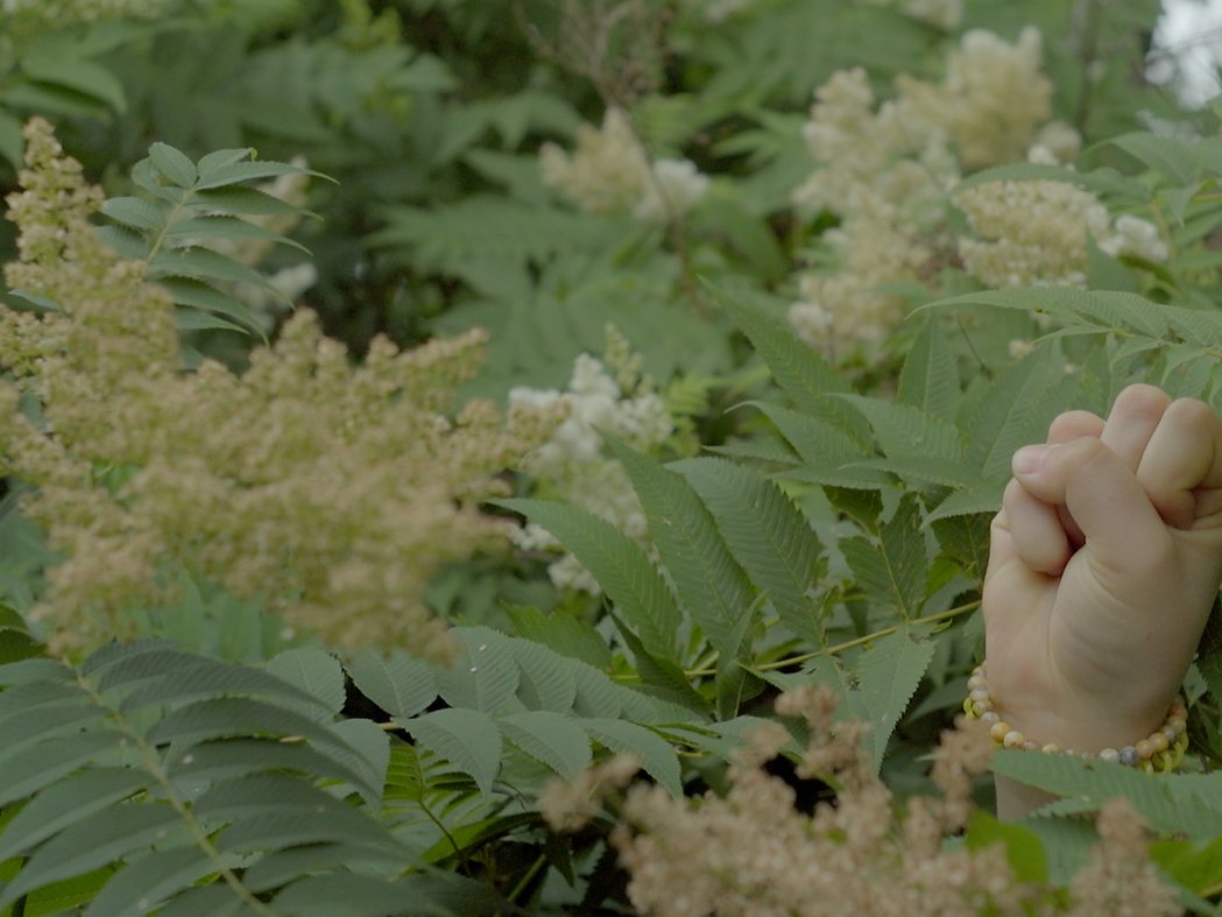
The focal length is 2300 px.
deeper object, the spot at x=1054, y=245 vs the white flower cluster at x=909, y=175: white flower cluster at x=909, y=175
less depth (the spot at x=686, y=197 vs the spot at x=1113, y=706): spot at x=1113, y=706
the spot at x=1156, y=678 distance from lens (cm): 52.6
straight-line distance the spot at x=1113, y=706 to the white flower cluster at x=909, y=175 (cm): 51.8
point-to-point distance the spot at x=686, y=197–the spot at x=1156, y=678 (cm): 68.1
